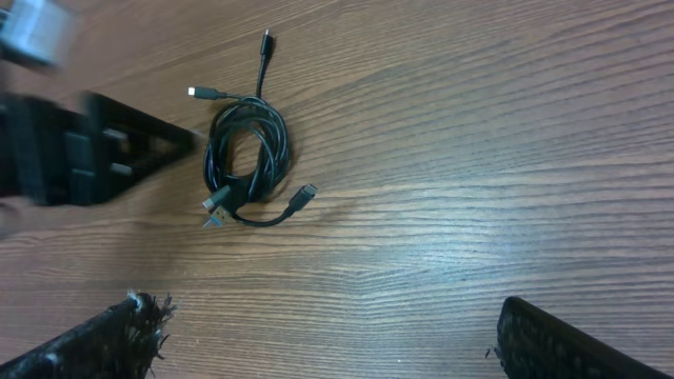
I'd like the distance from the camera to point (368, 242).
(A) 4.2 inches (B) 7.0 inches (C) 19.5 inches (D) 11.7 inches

(D)

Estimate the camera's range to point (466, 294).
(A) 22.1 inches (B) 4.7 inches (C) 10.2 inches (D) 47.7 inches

(C)

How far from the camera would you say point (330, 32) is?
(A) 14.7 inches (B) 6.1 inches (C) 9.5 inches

(A)

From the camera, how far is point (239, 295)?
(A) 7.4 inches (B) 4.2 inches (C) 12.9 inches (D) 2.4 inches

(C)

